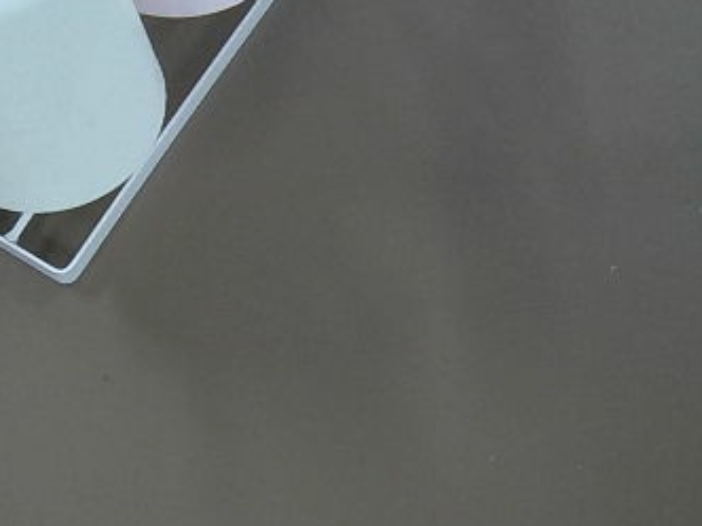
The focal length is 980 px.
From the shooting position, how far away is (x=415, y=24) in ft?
1.389

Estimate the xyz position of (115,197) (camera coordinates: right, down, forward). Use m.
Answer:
(-0.092, -0.026, 0.381)

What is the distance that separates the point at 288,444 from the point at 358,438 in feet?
0.087

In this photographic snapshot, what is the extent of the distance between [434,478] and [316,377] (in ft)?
0.191

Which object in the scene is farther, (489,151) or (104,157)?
(489,151)

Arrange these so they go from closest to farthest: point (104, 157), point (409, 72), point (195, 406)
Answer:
point (104, 157) < point (195, 406) < point (409, 72)

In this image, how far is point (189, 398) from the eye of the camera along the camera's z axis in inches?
14.28

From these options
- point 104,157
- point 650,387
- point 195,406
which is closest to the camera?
point 104,157

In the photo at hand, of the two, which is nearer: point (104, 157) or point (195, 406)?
point (104, 157)

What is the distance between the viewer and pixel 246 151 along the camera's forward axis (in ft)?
1.300

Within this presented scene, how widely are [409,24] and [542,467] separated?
19.0 centimetres

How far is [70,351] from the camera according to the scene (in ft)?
1.187

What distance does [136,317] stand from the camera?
14.54 inches

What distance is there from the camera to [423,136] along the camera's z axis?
0.408 m

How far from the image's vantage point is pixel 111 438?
1.162 ft

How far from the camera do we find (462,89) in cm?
41.7

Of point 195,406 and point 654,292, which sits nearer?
point 195,406

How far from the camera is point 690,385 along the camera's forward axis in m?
0.391

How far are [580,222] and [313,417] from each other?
0.134 m

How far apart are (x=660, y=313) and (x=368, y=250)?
118 mm

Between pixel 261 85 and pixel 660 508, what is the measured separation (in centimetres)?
22.7

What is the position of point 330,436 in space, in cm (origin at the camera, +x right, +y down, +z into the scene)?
(-0.7, 6.5, 36.6)

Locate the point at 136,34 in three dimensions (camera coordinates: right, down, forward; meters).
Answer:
(-0.061, -0.065, 0.280)
